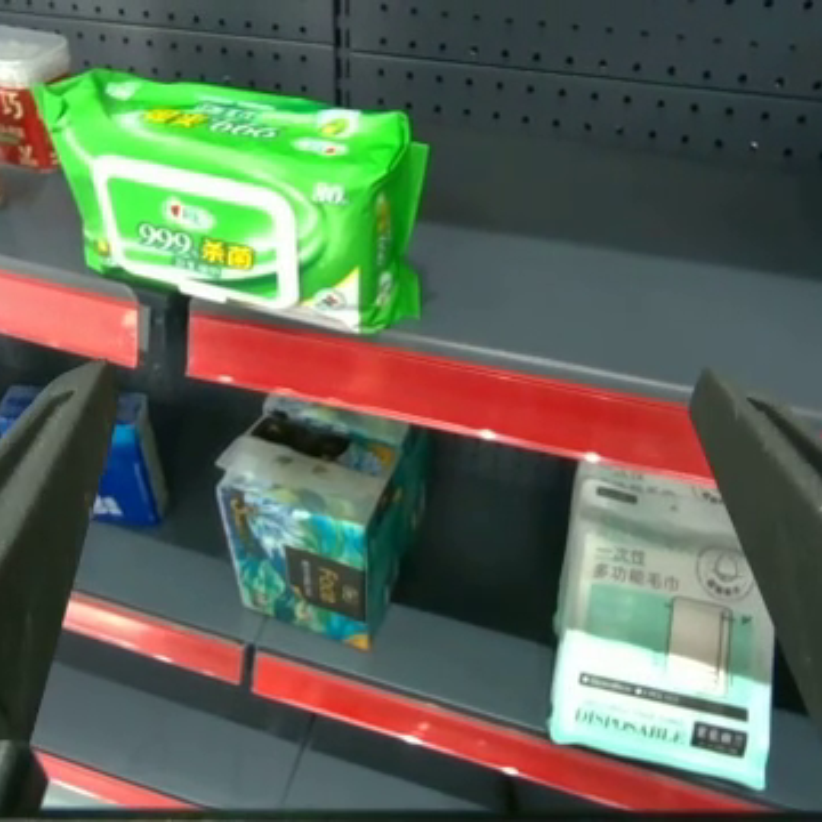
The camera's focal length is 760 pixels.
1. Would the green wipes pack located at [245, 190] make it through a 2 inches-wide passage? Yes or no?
no
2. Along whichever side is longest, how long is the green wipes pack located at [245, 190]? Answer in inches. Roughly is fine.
7 inches
